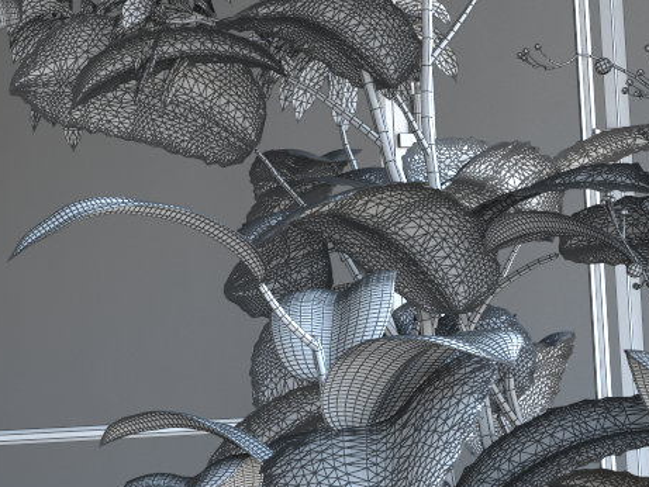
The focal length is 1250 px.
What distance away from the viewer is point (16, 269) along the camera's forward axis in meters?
8.73

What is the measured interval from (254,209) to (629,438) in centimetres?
61

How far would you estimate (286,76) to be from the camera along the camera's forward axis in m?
1.38

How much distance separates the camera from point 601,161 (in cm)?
161

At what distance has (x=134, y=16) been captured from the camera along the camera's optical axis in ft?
4.35

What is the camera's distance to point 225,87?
1478 millimetres

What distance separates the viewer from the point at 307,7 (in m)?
1.26

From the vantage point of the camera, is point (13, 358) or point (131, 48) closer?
point (131, 48)

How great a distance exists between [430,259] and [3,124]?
808 cm

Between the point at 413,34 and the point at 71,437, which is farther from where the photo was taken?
the point at 71,437

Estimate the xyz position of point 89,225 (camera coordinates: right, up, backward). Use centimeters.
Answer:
(-159, 12, -834)

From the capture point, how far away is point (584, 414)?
1.19 meters

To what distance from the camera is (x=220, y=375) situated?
766cm

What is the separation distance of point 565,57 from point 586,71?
3874mm

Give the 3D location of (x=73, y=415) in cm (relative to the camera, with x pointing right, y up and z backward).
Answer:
(-170, -117, -834)

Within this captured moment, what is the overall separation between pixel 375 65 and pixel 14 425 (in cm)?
780

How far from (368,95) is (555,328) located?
5.26m

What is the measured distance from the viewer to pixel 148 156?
8.07m

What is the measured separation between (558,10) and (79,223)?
140 inches

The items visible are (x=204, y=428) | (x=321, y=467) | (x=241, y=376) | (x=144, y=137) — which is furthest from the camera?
(x=241, y=376)

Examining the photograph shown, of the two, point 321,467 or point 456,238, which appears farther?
point 456,238

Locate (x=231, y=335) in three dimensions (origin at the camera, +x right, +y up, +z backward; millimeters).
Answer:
(-571, -566, -7626)

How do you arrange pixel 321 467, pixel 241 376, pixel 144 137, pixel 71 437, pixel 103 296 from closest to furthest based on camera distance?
1. pixel 321 467
2. pixel 144 137
3. pixel 71 437
4. pixel 241 376
5. pixel 103 296
